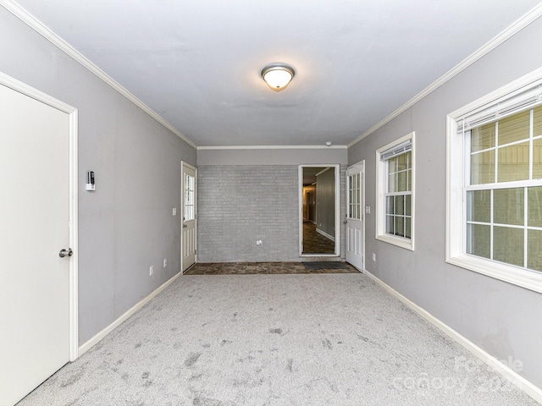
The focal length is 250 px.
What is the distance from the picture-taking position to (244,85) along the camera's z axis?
266 cm

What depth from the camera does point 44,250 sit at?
1.84 meters

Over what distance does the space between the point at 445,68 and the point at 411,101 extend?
725mm

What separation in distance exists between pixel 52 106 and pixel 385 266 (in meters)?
4.24

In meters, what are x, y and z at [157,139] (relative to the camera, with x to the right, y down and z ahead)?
(-1.64, -0.91, 3.64)

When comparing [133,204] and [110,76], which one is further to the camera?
[133,204]

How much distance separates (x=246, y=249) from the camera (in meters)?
5.54

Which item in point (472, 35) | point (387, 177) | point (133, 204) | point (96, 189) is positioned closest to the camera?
point (472, 35)

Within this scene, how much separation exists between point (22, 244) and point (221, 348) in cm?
168

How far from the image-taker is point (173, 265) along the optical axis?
4230 mm

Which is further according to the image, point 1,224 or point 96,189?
point 96,189

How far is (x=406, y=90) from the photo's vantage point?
2830mm

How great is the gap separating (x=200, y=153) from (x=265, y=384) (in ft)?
15.4

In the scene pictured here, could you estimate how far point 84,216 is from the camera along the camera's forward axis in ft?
7.25

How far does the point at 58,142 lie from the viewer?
1.96 meters

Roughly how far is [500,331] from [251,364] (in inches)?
76.5

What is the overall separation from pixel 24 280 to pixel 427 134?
3.81m

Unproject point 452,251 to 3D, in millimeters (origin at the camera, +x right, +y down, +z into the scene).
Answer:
(1777, 476, 2482)

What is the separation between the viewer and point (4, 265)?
5.14ft

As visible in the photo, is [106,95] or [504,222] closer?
[504,222]

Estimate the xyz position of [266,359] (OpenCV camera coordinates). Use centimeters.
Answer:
(-4, 130, 210)

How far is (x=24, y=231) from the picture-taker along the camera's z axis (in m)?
1.69

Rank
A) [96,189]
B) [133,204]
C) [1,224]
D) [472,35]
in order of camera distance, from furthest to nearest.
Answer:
[133,204] > [96,189] > [472,35] > [1,224]
